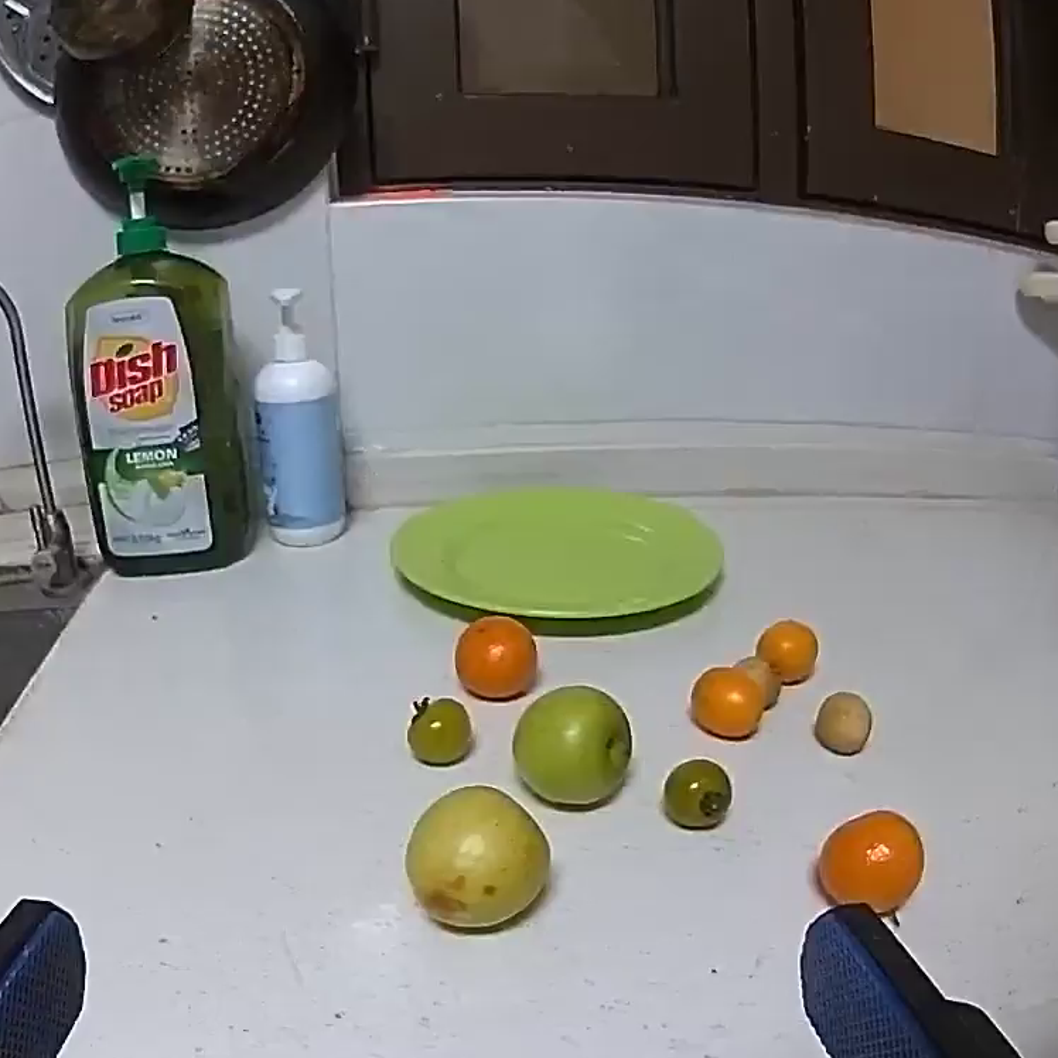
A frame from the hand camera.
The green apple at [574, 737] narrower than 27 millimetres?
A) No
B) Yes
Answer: A
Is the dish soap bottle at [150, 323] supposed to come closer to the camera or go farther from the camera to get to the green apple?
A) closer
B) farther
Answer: A
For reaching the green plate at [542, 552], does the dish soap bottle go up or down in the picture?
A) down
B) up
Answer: A
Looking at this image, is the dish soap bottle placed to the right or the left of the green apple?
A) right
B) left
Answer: B
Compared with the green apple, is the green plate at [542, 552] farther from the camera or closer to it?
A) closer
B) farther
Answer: B
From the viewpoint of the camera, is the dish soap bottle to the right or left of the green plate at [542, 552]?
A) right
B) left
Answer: B
